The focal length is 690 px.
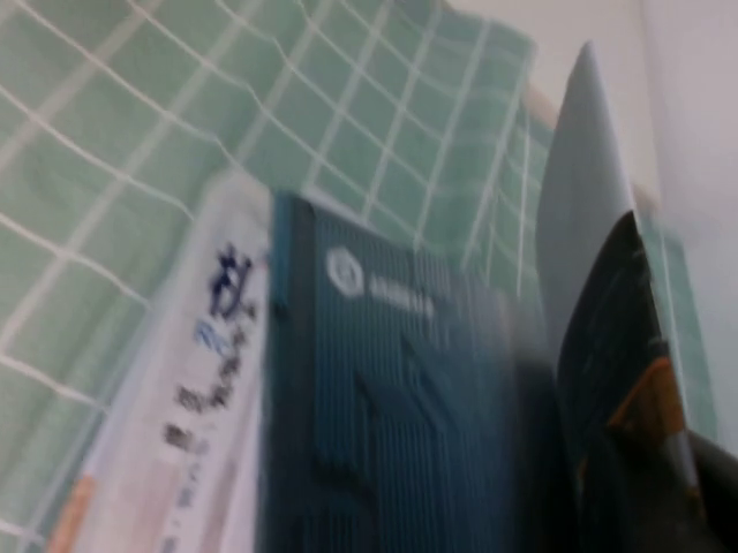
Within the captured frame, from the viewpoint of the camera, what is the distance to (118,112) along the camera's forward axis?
1.009 ft

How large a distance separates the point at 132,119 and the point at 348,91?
157mm

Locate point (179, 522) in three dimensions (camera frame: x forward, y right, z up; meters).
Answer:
(0.247, -0.064, -0.084)

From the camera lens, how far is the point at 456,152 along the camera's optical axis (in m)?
0.48

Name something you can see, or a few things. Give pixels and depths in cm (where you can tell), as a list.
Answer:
- white book [197,379]: 27.6 cm
- teal book [391,379]

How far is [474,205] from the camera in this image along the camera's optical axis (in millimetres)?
460

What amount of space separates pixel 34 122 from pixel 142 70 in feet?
0.22

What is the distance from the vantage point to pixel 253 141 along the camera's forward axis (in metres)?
0.36

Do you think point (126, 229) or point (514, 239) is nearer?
point (126, 229)

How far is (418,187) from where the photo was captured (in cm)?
43.3

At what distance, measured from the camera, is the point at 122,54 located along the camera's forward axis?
323 mm

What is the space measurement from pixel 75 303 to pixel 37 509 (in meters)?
0.07

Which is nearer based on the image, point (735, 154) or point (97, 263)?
point (97, 263)

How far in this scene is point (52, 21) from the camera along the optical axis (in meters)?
0.30

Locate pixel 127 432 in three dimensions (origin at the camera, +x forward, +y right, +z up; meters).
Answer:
(0.250, -0.083, -0.053)

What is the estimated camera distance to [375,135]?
42.8 cm

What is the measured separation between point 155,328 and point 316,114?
17.8cm

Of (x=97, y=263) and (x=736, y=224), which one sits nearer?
(x=97, y=263)
